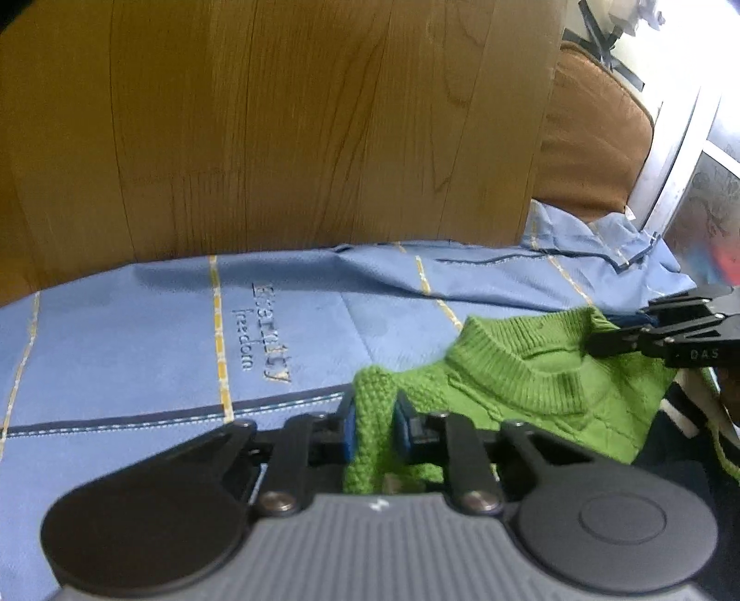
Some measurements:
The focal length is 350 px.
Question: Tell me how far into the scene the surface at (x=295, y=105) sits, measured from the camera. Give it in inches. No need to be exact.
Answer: about 7 in

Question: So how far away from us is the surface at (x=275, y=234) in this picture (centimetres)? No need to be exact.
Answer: about 24 cm

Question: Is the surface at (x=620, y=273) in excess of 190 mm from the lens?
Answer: yep

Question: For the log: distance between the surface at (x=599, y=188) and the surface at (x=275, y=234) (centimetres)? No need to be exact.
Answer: about 40 cm

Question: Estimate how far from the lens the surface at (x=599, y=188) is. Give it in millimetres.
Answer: about 363 mm

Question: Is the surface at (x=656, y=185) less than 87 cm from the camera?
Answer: yep

